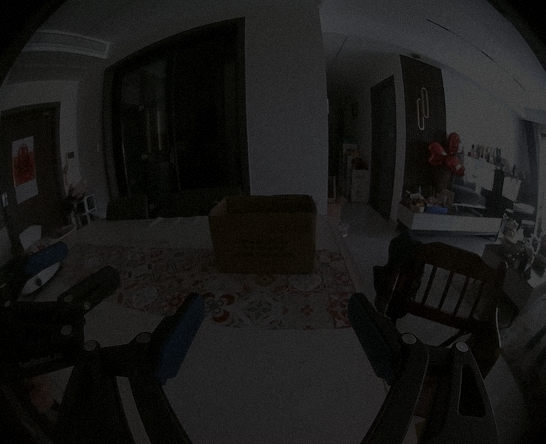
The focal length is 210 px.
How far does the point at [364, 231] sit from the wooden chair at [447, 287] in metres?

2.12m

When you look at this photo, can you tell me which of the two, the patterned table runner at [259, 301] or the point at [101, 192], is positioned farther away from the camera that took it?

the point at [101, 192]

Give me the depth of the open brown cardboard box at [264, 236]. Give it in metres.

0.44m

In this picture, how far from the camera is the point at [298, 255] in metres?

0.46m

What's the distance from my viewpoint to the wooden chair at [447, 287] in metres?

0.42m

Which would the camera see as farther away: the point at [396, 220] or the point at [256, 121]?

the point at [396, 220]

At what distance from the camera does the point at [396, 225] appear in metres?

2.42m

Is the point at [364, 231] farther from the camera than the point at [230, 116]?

yep

